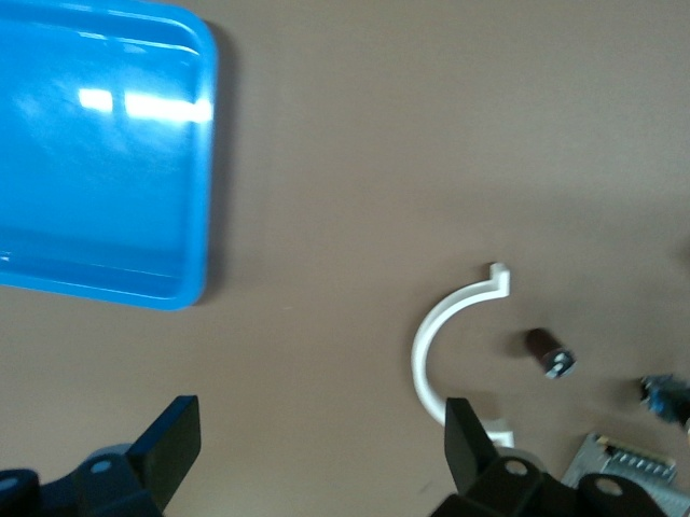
Input: From the camera, how far is the spot at pixel [467, 206] (cm)? Digits only.
Output: 38.8
Input: What's the depth to the spot at pixel [666, 445] (cm)? Digits only.
Output: 44.1
Input: I want to know how far the spot at pixel [406, 256] is from the camera. (in cm) Digits only.
Output: 40.3
Input: For the spot at pixel [540, 435] and the spot at pixel [602, 83], whose distance to the camera is larger?
Output: spot at pixel [540, 435]
Input: From this vantage point, how far off is the spot at pixel [248, 348] (cm)? Digits only.
Output: 43.7
Input: Distance from camera to the spot at pixel [288, 82]: does it exceed 19 centimetres? (yes/no)
Output: yes
